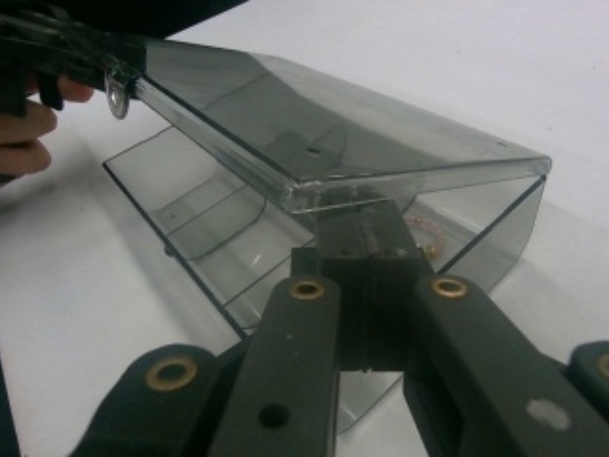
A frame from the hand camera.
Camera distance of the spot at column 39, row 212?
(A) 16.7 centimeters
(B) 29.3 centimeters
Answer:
B
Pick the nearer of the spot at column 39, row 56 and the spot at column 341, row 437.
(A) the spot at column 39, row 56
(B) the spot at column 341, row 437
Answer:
B
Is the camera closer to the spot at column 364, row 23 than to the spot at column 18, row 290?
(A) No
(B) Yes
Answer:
A
